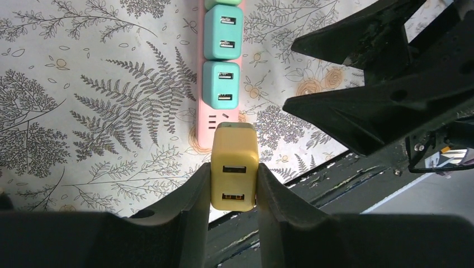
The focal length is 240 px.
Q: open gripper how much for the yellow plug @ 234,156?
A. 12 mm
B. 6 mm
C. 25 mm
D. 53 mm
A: C. 25 mm
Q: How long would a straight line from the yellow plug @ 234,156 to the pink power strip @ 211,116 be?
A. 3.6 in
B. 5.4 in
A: B. 5.4 in
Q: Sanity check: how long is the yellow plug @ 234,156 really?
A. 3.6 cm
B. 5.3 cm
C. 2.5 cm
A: B. 5.3 cm
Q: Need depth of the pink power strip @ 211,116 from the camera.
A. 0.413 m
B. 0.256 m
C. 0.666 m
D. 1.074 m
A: B. 0.256 m
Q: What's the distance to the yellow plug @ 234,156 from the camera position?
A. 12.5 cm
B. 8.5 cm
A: A. 12.5 cm
